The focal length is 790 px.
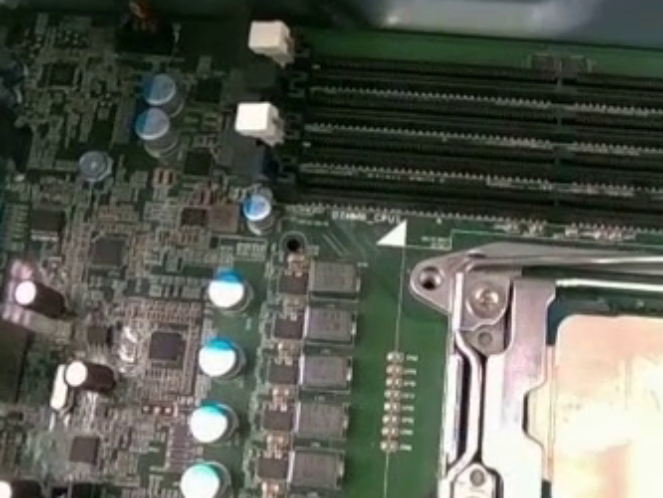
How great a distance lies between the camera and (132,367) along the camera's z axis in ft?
0.590

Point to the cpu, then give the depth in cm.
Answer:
(632, 423), 16.1 cm

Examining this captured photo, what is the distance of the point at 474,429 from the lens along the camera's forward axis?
16.6cm

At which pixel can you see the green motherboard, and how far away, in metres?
(148, 353), 0.180 metres

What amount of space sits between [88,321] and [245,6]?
0.085 metres

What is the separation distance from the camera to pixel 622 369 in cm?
16.4

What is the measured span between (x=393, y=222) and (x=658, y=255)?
61mm

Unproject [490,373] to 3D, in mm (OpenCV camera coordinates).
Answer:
(34, 27, 168)

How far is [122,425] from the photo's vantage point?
17.7 cm

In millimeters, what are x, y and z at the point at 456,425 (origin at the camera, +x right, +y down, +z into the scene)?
(27, 38, 167)

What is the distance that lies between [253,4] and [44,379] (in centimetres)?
10.1

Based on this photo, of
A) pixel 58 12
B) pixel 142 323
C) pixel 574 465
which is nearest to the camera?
pixel 574 465

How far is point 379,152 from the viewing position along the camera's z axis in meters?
0.185

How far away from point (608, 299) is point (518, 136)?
0.144ft

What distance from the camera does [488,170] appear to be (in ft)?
0.602

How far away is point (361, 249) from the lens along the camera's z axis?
18.3cm

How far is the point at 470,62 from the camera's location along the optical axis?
192mm

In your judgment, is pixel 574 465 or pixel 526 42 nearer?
pixel 574 465

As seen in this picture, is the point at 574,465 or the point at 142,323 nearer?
the point at 574,465
